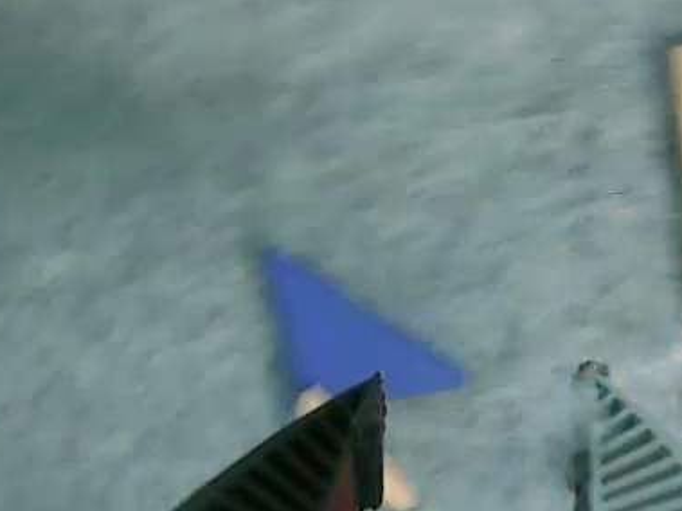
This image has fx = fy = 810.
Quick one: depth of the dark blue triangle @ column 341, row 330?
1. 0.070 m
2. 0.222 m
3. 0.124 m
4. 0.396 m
2. 0.222 m
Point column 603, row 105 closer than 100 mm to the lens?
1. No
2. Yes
1. No
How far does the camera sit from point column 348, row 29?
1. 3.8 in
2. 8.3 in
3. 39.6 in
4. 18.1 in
2. 8.3 in
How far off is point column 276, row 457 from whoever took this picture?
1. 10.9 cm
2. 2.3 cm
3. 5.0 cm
1. 10.9 cm
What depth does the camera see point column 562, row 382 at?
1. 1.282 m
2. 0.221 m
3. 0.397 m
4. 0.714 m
2. 0.221 m
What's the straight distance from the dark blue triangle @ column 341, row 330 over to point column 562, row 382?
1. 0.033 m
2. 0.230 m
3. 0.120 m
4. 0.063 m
4. 0.063 m
